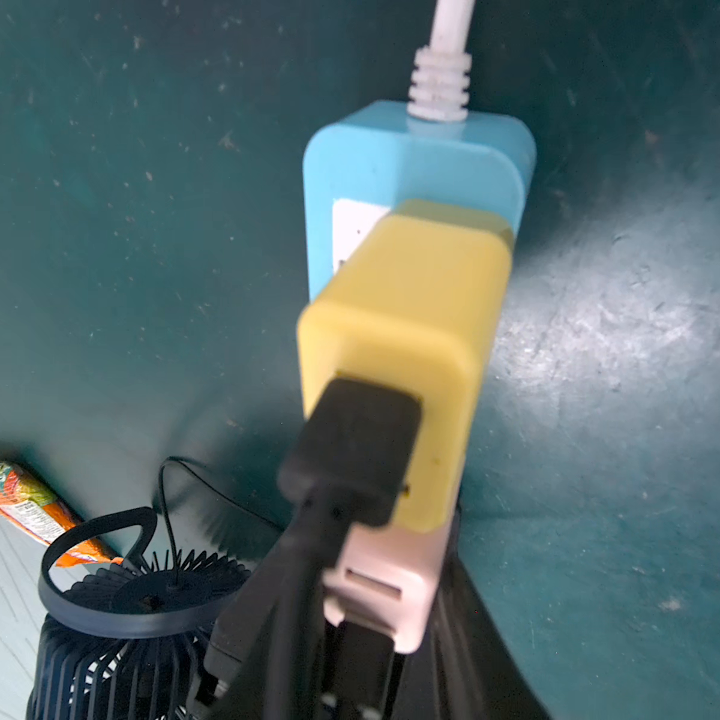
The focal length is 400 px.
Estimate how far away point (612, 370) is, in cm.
12.5
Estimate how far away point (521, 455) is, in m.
0.155
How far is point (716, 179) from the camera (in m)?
0.093
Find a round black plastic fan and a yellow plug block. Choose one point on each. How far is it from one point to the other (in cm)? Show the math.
Round black plastic fan: pixel (126, 628), depth ≈ 21.6 cm
Yellow plug block: pixel (399, 326), depth ≈ 6.3 cm
Offset across the image ≈ 19.5 cm
Depth offset = 21.6 - 6.3 = 15.3 cm
Total distance = sqrt(offset across the image^2 + depth offset^2) = sqrt(19.5^2 + 15.3^2) = 24.8 cm
